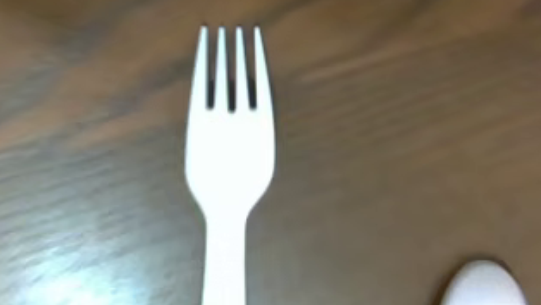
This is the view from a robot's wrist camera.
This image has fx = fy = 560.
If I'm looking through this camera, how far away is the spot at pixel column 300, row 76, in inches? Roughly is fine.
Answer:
7 in
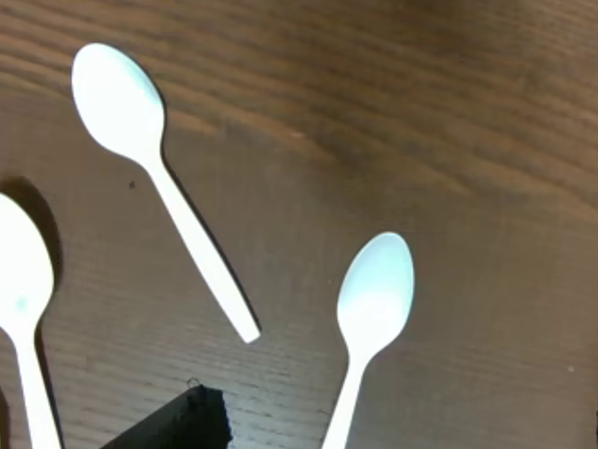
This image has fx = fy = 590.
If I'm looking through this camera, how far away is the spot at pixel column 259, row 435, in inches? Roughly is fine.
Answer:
12 in
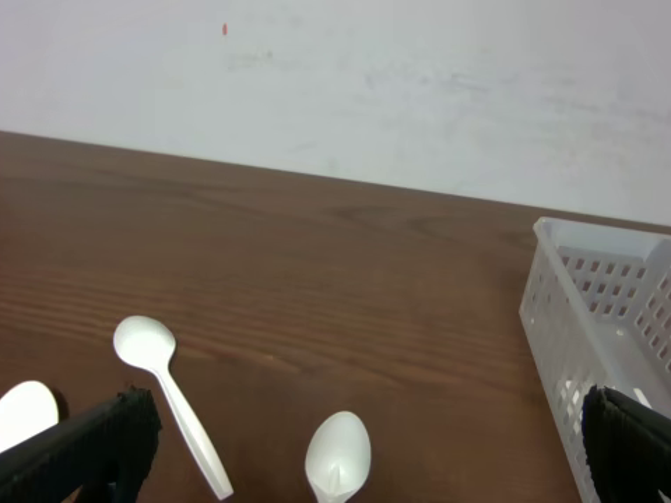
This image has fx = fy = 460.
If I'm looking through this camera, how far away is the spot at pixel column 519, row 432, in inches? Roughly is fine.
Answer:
12 in
